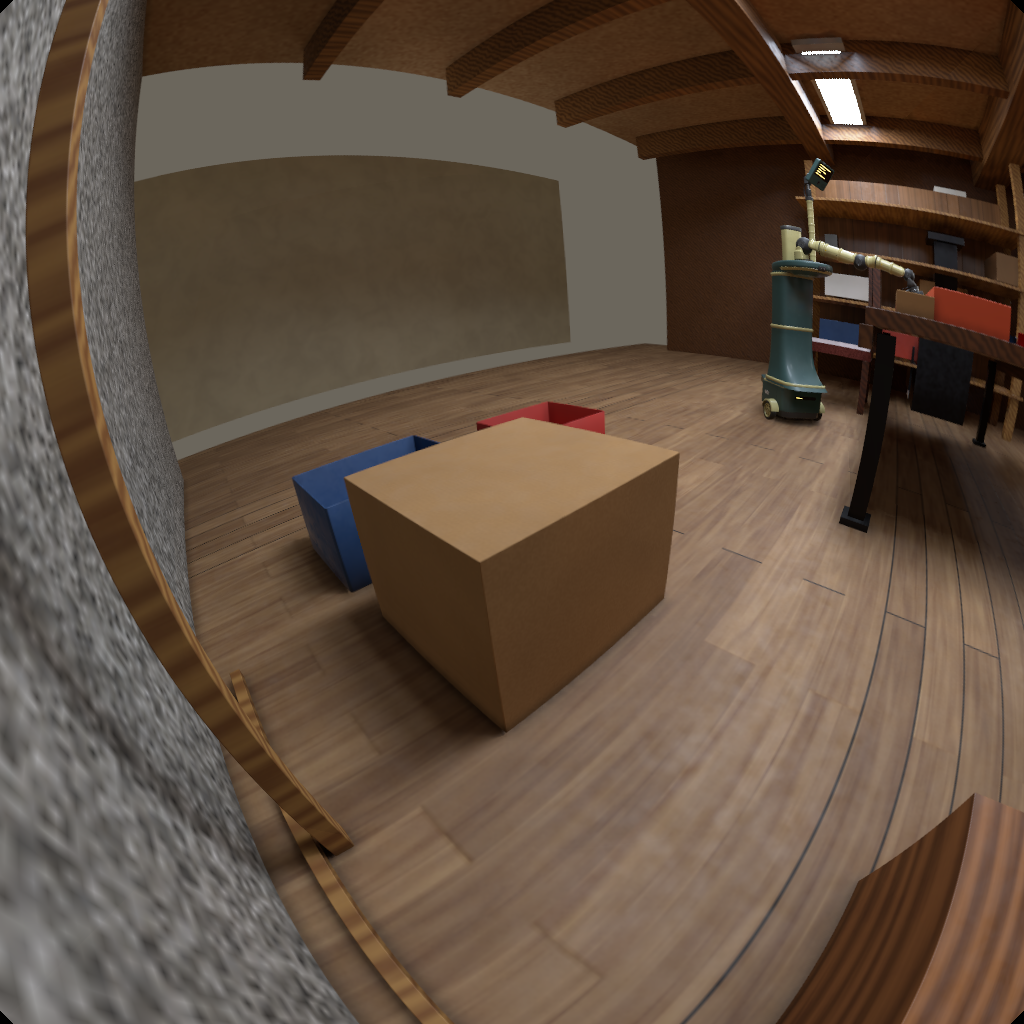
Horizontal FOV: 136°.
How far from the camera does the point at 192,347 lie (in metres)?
3.735

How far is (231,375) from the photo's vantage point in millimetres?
4177

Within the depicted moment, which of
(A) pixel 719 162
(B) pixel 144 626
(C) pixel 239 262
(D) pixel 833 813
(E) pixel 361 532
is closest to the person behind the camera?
(B) pixel 144 626

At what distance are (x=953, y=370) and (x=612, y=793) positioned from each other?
15.123ft

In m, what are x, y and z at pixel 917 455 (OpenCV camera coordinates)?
(2.505, -0.349, 1.809)

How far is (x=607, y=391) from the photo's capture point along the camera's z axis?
3.373 m

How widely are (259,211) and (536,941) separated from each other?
6121 millimetres

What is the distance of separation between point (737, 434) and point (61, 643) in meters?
2.706

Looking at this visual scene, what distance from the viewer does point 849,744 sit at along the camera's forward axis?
56.8cm

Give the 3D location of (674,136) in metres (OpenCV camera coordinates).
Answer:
(2.034, -4.699, 3.667)

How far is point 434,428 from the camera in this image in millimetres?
2733

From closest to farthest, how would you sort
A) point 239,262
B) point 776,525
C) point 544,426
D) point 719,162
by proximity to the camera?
point 544,426, point 776,525, point 239,262, point 719,162

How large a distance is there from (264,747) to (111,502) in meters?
0.323

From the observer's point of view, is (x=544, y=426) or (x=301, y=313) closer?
(x=544, y=426)

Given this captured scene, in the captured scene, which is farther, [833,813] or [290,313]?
[290,313]

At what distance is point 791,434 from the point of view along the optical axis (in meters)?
2.189

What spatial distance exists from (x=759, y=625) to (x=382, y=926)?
100.6cm

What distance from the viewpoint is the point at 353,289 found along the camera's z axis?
4.850 meters

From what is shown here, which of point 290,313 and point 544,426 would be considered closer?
point 544,426

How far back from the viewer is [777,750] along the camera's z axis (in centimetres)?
61.1

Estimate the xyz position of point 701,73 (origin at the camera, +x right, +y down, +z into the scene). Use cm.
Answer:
(160.9, -372.2, 202.2)

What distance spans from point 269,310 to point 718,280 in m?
5.926

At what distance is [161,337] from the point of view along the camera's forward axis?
3.431 meters
